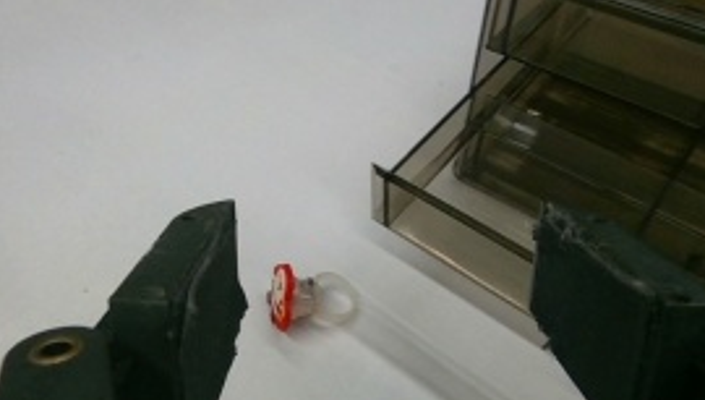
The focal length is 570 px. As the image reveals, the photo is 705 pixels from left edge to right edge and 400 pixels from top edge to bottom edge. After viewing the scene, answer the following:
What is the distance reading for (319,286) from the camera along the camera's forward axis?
0.747 ft

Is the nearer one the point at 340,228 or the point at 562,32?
the point at 562,32

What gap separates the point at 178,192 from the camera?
0.26m

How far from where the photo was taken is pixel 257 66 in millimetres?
331

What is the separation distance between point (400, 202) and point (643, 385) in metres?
0.12

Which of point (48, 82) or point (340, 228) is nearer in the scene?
point (340, 228)

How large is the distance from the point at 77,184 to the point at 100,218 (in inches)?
1.10

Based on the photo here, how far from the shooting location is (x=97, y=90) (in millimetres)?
314

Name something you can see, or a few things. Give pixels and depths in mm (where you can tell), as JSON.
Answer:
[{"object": "clear ring", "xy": [335, 296]}, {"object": "charm", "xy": [291, 296], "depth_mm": 201}, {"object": "open drawer", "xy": [492, 236], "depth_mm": 169}]

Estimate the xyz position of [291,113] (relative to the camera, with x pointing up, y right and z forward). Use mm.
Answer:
(46, -33, 302)

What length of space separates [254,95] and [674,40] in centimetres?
20.5

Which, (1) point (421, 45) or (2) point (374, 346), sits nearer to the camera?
(2) point (374, 346)

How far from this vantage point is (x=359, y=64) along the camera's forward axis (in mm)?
334

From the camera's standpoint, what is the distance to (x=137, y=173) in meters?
0.27

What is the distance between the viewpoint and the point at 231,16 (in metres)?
0.37

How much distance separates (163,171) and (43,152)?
0.211ft

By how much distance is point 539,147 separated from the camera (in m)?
0.23

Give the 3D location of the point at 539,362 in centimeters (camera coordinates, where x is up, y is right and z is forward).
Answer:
(-5.9, 6.8, 20.8)
